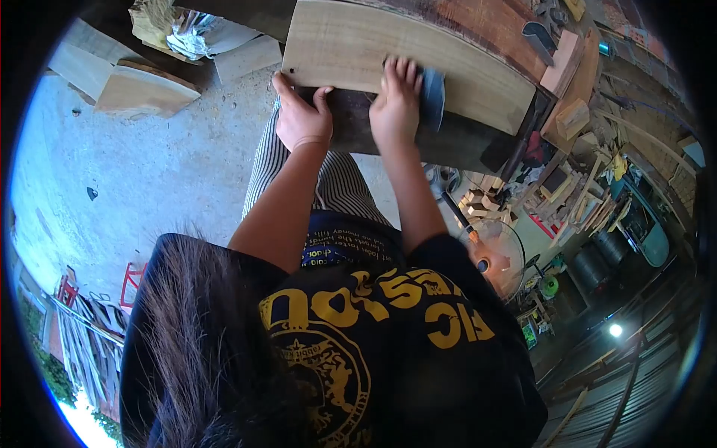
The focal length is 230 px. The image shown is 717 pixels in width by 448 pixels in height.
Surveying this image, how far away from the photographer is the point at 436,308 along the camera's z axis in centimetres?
17.7

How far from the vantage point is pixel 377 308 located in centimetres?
16.3

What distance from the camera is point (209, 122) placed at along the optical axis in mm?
881

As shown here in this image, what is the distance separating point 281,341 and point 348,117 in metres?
0.35

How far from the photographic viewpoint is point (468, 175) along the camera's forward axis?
1.52 metres

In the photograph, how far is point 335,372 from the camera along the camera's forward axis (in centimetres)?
10.6

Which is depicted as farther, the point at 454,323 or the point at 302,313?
the point at 454,323

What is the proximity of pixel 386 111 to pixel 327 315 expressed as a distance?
28.4 centimetres

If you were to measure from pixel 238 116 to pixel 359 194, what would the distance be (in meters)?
0.84

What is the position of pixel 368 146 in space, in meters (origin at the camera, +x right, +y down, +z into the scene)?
(0.013, -0.144, 0.403)

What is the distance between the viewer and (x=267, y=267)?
18.5 centimetres

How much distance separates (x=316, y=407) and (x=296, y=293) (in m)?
0.08

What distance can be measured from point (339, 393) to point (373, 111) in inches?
13.44

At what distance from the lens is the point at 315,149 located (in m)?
0.31

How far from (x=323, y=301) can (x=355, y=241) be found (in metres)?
0.19

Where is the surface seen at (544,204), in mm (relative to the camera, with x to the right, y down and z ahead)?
(1280, -141, 1214)

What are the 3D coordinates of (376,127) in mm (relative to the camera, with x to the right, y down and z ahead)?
(23, -147, 325)

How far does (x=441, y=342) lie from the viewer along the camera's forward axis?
15.9 centimetres

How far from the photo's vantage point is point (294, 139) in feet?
1.10
